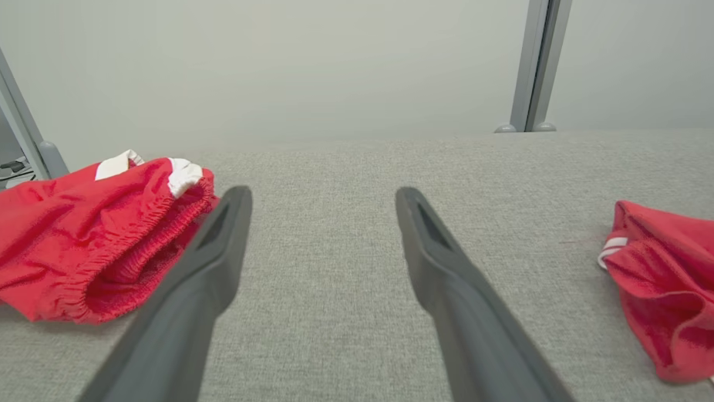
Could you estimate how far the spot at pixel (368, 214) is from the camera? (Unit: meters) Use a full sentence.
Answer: Measured from the camera, the spot at pixel (368, 214) is 0.294 m away.
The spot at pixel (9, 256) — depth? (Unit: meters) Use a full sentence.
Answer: In camera coordinates, the spot at pixel (9, 256) has a depth of 0.223 m.
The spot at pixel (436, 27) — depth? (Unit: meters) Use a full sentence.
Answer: Measured from the camera, the spot at pixel (436, 27) is 0.608 m away.
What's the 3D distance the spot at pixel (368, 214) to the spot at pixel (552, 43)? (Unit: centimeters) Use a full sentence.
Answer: The spot at pixel (368, 214) and the spot at pixel (552, 43) sit about 53.1 cm from each other.
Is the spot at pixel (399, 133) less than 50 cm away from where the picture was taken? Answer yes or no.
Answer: no
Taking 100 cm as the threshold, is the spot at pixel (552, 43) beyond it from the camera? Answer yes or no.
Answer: no
